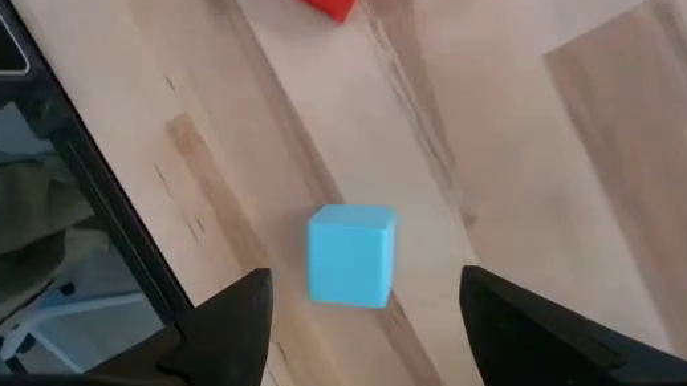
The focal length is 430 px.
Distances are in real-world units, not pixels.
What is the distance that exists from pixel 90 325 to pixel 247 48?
121.7 cm

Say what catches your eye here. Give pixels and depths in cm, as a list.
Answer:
- teal cube (350,252): 15.0 cm

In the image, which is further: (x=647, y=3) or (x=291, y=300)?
(x=291, y=300)

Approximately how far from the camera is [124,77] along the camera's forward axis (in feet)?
0.616

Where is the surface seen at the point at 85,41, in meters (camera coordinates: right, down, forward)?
(-0.114, -0.067, 0.188)

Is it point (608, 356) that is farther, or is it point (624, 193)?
point (624, 193)

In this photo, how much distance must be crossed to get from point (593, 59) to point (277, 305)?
0.519 feet

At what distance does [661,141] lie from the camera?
5.93 inches

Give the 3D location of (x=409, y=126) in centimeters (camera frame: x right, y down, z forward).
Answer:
(2.5, -2.5, 16.7)

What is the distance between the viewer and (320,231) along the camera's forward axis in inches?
5.97

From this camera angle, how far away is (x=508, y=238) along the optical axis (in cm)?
16.8

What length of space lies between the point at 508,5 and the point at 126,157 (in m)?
0.170

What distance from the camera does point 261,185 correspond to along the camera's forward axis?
185 millimetres

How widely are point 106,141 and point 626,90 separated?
212 millimetres

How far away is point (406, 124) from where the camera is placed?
0.167 meters

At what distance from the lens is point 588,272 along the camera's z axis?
0.165 metres

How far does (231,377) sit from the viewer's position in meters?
0.074

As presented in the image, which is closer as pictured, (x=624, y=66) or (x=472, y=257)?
(x=624, y=66)
